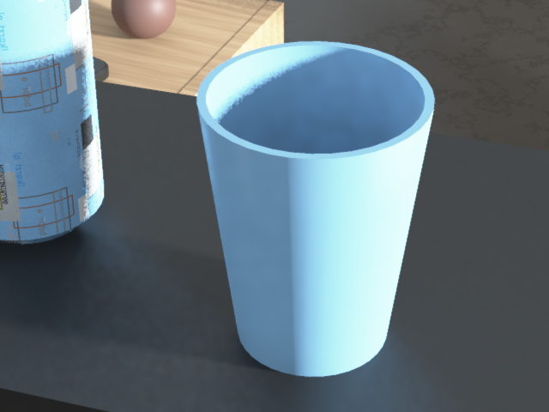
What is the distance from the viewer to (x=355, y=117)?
0.485 meters

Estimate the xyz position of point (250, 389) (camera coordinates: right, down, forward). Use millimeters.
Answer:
(-8, 62, 474)

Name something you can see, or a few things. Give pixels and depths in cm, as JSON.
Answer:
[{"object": "cup", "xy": [314, 209], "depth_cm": 43.0}]

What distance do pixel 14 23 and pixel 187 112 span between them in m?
0.152

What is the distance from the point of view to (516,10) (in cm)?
375.9

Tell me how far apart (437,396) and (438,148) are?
0.158 m

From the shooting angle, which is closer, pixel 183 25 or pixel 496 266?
pixel 496 266

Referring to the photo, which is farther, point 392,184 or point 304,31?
point 304,31

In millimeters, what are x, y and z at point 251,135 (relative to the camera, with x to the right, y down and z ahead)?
(-8, -24, 483)

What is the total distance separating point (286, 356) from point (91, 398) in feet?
0.219

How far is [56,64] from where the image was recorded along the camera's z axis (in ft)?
1.648

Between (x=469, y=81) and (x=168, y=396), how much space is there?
3.031 m

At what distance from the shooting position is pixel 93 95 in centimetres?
53.3

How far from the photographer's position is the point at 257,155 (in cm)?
42.2

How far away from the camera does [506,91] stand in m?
3.396

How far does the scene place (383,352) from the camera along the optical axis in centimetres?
48.9

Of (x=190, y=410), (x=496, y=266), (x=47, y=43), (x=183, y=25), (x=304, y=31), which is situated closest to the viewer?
(x=190, y=410)

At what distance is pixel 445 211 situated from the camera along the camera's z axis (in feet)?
1.841
